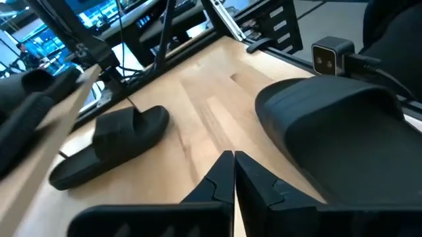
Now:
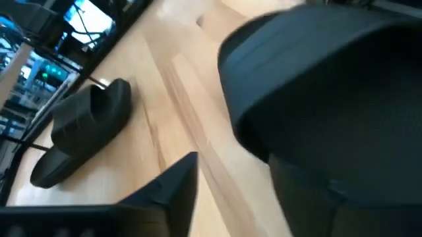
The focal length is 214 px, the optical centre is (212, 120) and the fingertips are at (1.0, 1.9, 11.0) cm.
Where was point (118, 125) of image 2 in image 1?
[153, 141]
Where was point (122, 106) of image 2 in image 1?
[160, 127]
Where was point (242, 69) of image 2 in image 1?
[282, 104]
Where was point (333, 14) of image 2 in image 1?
[341, 81]
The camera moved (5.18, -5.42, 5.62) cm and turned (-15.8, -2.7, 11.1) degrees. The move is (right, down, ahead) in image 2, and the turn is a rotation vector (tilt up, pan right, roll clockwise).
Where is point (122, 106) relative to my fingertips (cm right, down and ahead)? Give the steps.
Match in image 1: (160, 127)
Lens distortion: small
Without the rotation = (160, 127) rotated by (15.8, 2.7, -11.1) degrees = (166, 77)
Shift in x = 166 − 122 = 44 px
Pixels from centre = 166 − 212 = -46 px
Depth = (focal length × move right − pixels from centre × move ahead) / shift = (214 × 5.18 − (-46) × 5.62) / 44 = (1108.52 − (-258.52)) / 44 = 1367.04 / 44 = 31.1 cm
Right of the camera = (x − centre x) × depth / focal length = (122 − 212) × 31.1 / 214 = -13.1 cm
Down from the camera = (y − centre y) × depth / focal length = (106 − 120) × 31.1 / 214 = -2.0 cm
From the fingertips = (right, down, depth) − fingertips = (-13.1, -2.0, 31.1) − (1.0, 1.9, 11.0) = (-14.1, -3.9, 20.1) cm
Between the fingers? no
